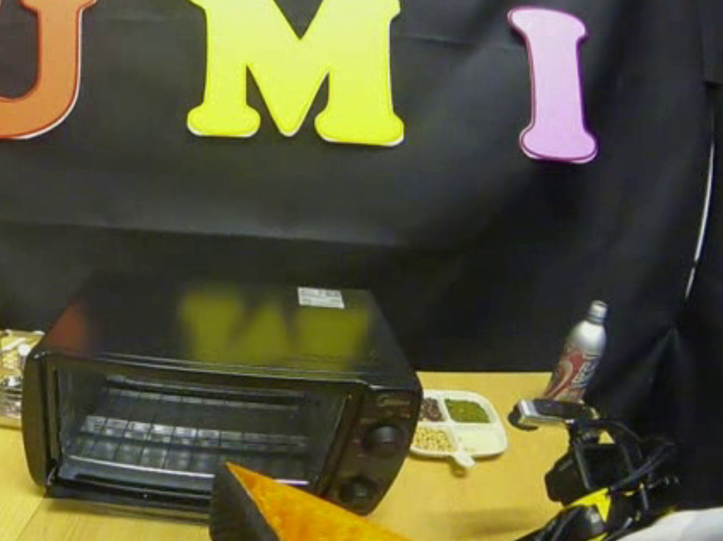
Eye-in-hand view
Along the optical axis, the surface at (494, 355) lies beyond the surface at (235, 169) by 0.201 m.
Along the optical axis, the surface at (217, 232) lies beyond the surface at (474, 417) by 0.115 m.
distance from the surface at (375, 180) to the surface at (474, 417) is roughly 0.413 m
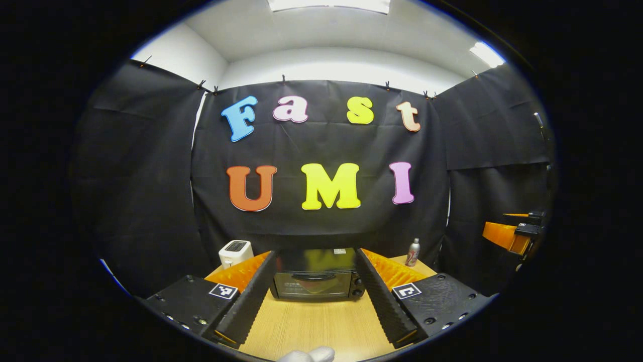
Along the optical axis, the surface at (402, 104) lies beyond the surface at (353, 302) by 0.486 m.
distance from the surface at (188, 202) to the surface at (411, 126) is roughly 1.522 m
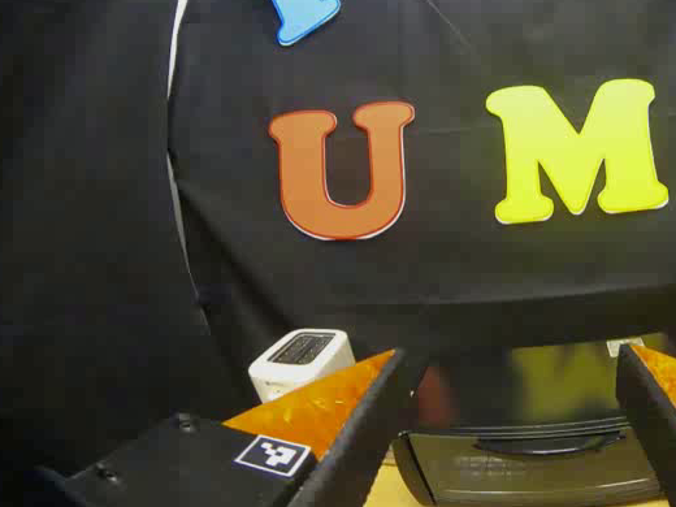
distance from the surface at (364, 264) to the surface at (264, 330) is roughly 0.321 m
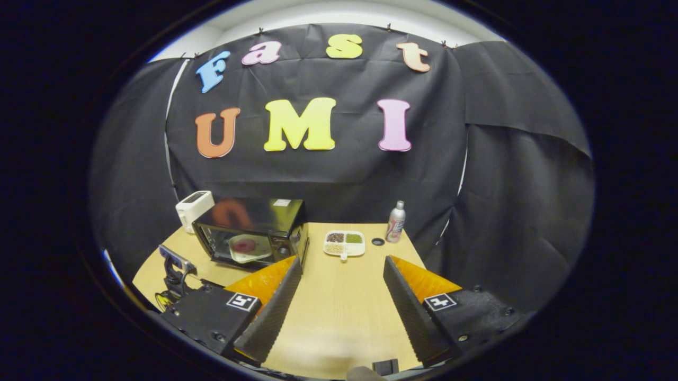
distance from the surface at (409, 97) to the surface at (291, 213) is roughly 0.801 m
